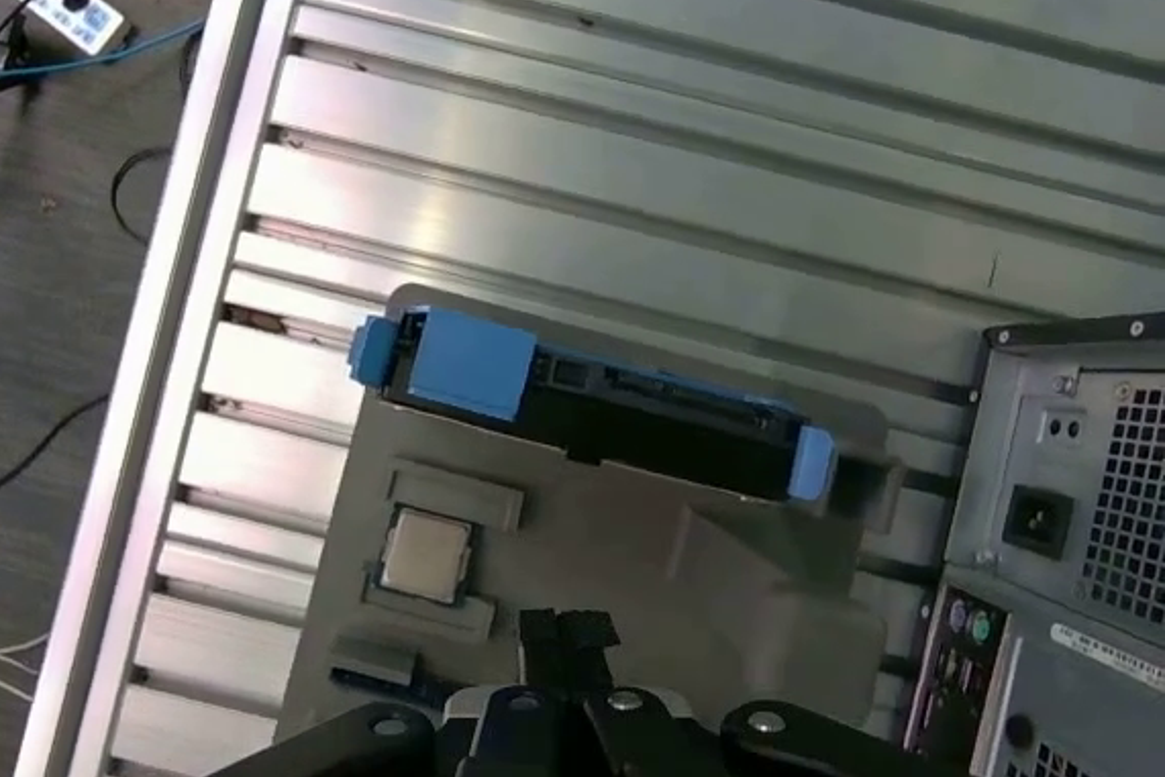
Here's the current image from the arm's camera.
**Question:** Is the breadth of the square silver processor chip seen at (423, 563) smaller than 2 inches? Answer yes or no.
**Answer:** yes

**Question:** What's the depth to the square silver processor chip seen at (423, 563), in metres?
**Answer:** roughly 0.33 metres

